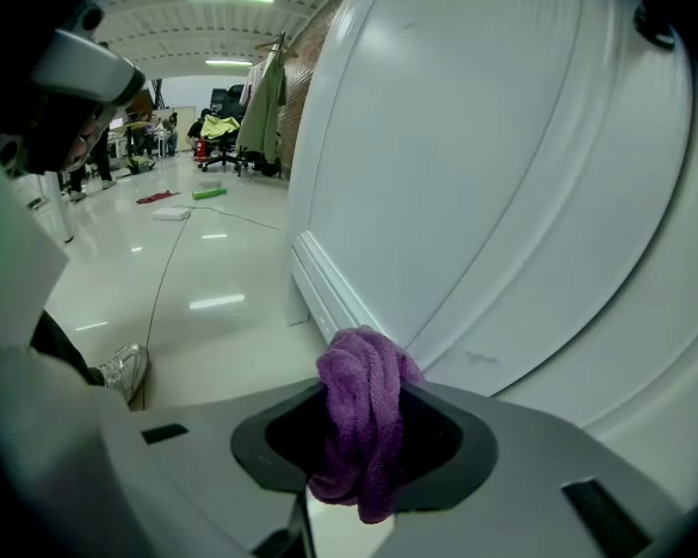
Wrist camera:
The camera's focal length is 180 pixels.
The 3D distance between the surface at x=346, y=407 and the cloth @ x=364, y=419 comes to 1.1 centimeters.
The 3D distance between the surface at x=239, y=260 and the surface at x=356, y=208 comes to 57.5 centimeters.
The 3D distance between the surface at x=401, y=366 and the surface at x=249, y=400 comes to 8.3 centimeters.
The 3D distance between the surface at x=302, y=248 and the surface at x=461, y=315 comes to 20.7 centimeters.
Looking at the cloth @ x=364, y=419 and the surface at x=356, y=208, what sits nearer the lens is the cloth @ x=364, y=419.
Of the surface at x=302, y=248 and the surface at x=249, y=400, the shallower in depth is the surface at x=249, y=400.
